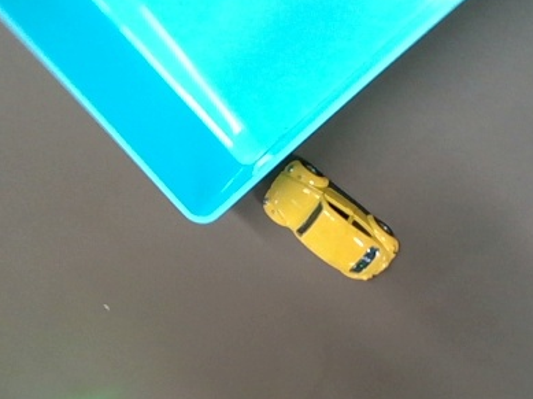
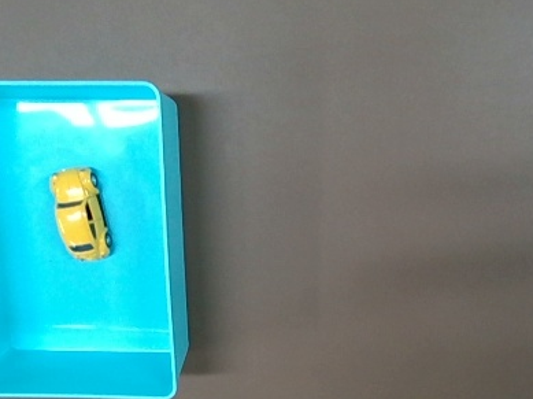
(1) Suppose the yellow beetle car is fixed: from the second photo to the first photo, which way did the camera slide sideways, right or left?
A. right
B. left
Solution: B. left
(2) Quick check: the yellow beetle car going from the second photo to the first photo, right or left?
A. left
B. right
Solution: B. right
